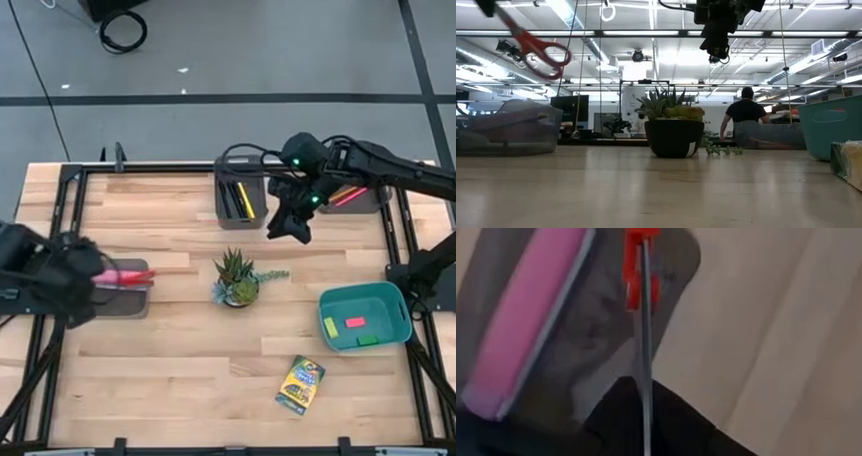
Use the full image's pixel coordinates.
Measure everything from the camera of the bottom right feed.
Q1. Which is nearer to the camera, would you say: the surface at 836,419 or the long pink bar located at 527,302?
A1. In the comparison between the surface at 836,419 and the long pink bar located at 527,302, the closer to the camera is the long pink bar located at 527,302.

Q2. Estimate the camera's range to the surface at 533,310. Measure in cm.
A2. The surface at 533,310 is at a depth of 25.3 cm.

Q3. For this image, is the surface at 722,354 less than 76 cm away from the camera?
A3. Yep.

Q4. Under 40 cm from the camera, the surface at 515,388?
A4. Yep.

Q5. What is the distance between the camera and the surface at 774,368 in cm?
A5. From where the picture was taken, the surface at 774,368 is about 35.4 cm away.

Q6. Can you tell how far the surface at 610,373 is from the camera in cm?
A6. The camera sees the surface at 610,373 at a depth of 30.9 cm.

